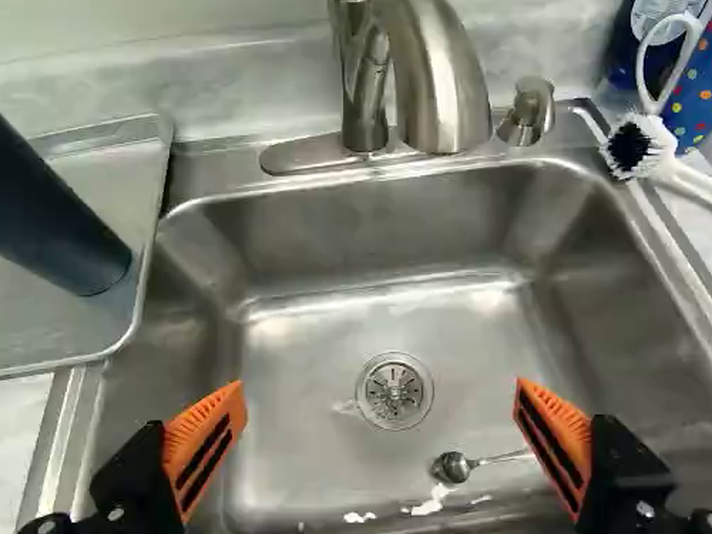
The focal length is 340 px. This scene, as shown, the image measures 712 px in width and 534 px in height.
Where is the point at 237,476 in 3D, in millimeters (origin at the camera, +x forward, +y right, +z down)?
(419, -152, 268)

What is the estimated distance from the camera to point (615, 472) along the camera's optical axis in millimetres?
96

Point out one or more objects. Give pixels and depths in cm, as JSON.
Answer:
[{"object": "drain", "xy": [393, 389], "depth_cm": 47.8}, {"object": "sink", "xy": [627, 272], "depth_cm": 36.3}, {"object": "faucet", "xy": [446, 74], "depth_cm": 18.3}, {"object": "spoon", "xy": [452, 469], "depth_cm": 40.9}]

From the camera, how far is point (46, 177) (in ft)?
0.892

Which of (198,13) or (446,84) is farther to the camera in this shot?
(198,13)

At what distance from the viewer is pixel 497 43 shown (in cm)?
44.4

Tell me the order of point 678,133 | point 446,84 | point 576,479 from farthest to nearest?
point 678,133 > point 446,84 > point 576,479

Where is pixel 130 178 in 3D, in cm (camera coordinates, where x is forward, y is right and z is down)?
(44.7, -27.3, -10.5)

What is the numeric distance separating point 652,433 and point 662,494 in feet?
1.092

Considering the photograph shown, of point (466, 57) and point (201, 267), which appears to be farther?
point (201, 267)

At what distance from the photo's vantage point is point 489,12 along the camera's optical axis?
1.404ft

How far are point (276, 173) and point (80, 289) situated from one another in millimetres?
234

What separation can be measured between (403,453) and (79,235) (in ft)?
1.375

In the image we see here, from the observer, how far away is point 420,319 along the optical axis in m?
0.533

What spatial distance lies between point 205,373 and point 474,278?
42.1cm

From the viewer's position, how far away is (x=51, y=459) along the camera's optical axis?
27.4cm

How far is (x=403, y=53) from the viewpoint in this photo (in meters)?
0.192

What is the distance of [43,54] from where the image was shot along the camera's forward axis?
1.433 ft
